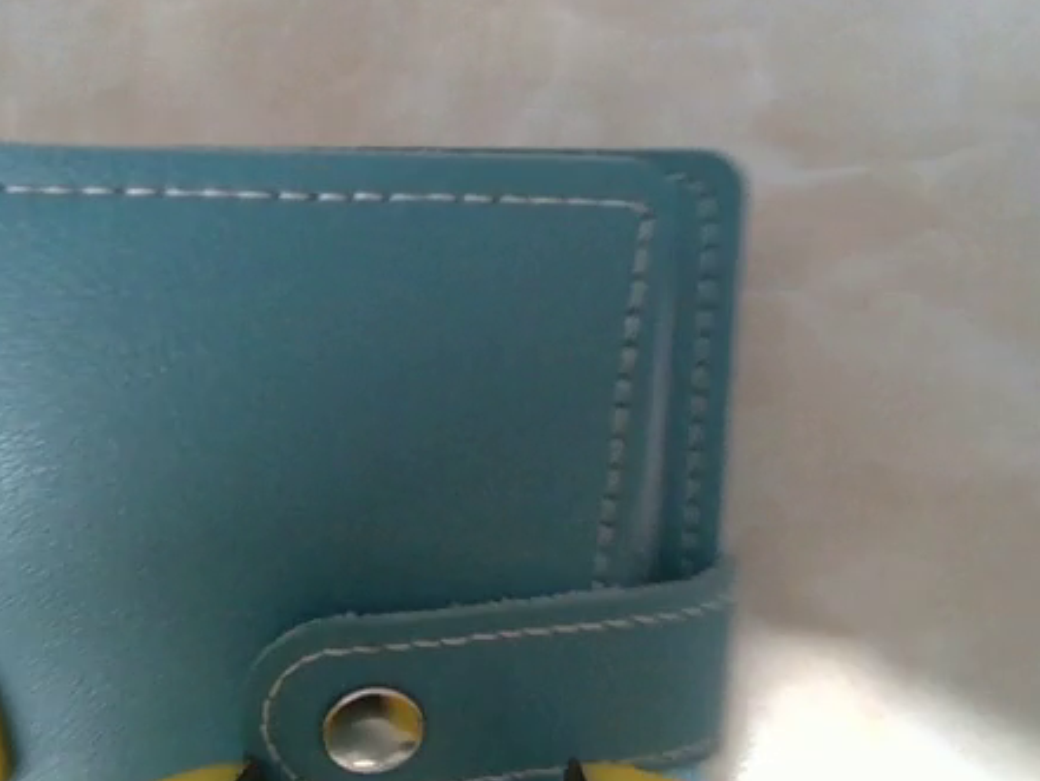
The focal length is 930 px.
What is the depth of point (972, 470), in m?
0.10
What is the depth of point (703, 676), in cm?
9.6
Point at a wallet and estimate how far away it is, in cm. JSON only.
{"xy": [305, 461], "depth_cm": 8.5}
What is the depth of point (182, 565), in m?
0.09
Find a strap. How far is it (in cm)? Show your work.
Pixel: (593, 673)
Endpoints: (253, 728), (725, 662)
Span in the image = sqrt((725 - 253)^2 + (728 - 662)^2) = 477 px
True span: about 4.9 cm
Depth = focal length * true span / span in the image = 930 * 4.9 / 477 = 9.6 cm
